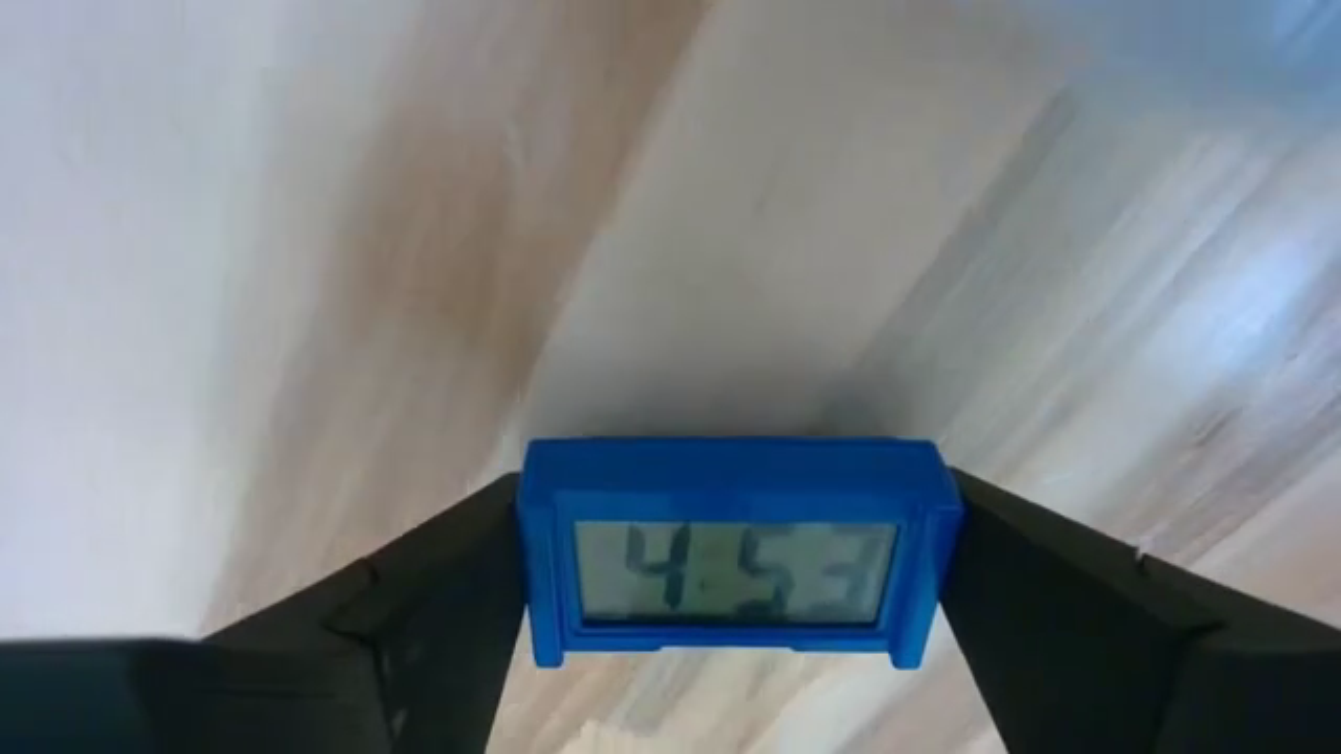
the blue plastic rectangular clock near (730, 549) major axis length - 2 inches
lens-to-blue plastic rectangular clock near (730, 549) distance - 4 inches
